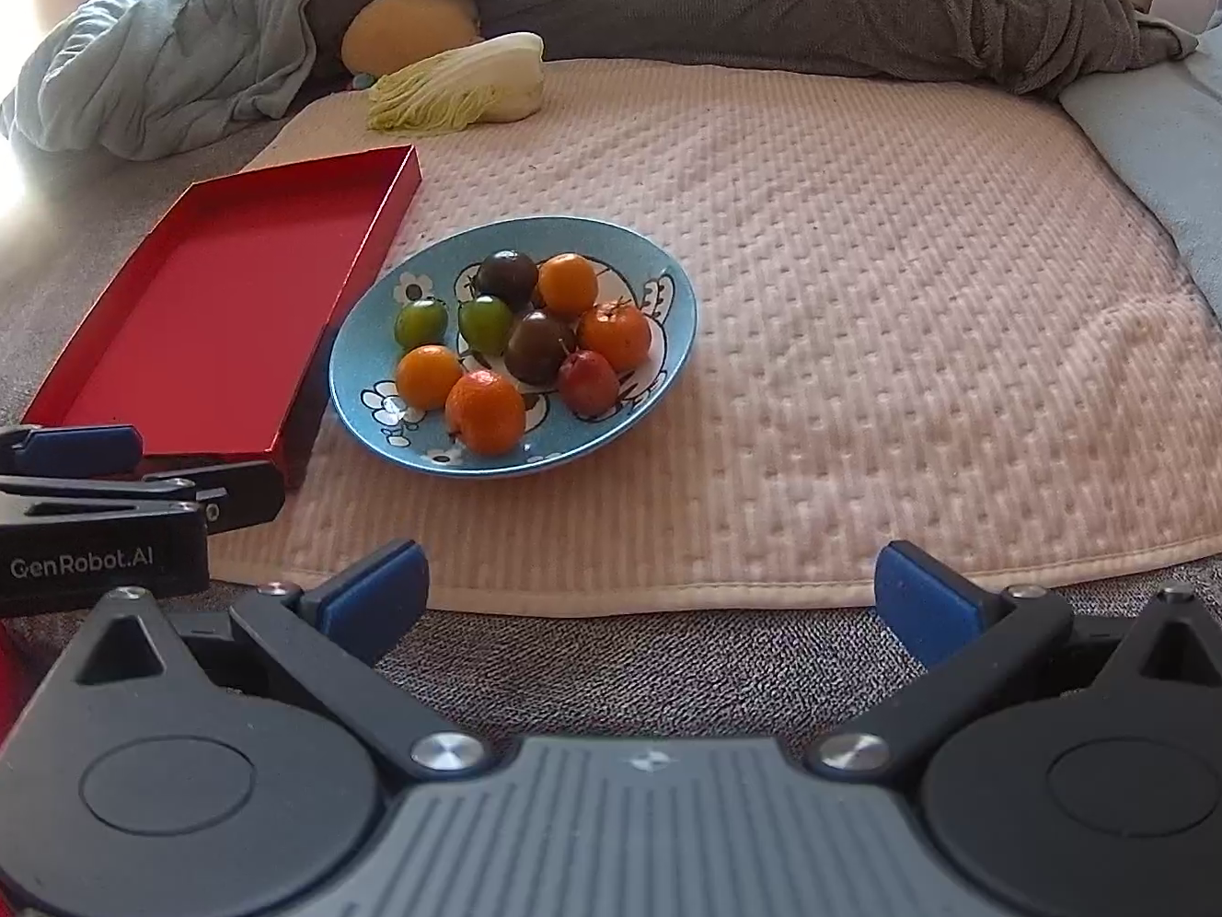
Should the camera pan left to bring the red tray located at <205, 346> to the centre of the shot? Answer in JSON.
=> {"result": "yes"}
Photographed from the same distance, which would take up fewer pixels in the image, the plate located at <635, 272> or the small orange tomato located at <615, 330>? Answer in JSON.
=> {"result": "the small orange tomato"}
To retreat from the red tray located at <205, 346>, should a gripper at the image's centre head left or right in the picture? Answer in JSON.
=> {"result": "right"}
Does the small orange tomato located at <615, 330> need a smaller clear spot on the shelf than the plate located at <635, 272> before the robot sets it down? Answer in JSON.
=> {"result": "yes"}
